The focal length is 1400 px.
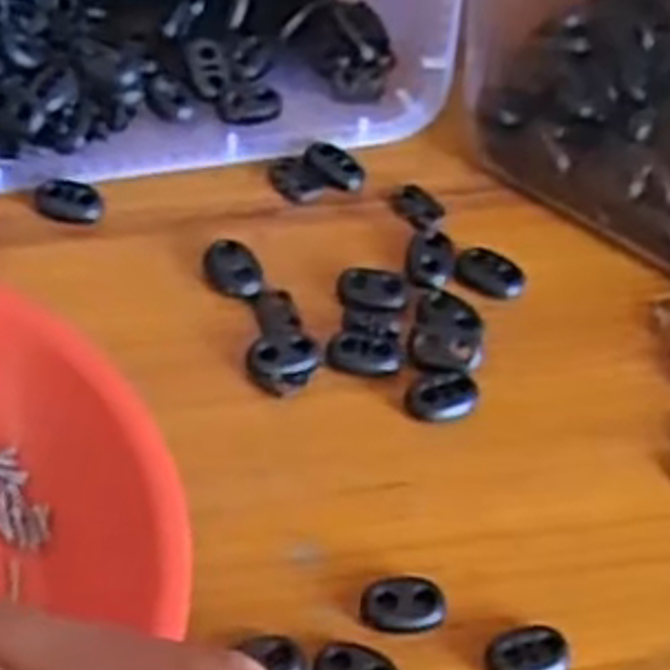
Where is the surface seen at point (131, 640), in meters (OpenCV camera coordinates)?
(-0.035, 0.053, 0.240)

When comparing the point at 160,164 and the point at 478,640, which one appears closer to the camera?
the point at 478,640

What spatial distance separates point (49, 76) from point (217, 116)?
0.056m

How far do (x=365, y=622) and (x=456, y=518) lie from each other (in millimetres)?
42

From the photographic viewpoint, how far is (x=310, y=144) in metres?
0.466

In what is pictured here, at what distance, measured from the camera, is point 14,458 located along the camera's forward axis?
0.379 metres

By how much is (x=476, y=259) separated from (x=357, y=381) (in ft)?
0.200

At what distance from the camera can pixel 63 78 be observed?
0.457 metres

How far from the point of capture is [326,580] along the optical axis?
14.67 inches

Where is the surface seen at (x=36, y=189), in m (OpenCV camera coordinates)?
(-0.095, -0.047, 0.443)

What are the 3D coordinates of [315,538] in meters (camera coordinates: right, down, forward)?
(-0.005, 0.055, 0.380)

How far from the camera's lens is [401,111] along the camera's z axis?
0.474m

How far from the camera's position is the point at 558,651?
1.190ft

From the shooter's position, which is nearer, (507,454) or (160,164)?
(507,454)

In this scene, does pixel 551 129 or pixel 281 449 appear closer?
pixel 281 449

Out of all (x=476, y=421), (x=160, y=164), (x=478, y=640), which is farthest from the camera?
(x=160, y=164)

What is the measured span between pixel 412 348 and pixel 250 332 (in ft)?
0.159

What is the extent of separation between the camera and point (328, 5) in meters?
0.475

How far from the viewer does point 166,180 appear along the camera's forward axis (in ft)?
1.503

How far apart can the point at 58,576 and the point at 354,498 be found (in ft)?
0.279

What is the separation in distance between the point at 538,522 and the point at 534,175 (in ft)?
0.408

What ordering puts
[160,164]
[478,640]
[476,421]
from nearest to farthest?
[478,640] < [476,421] < [160,164]

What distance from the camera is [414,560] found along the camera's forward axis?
38.0 cm
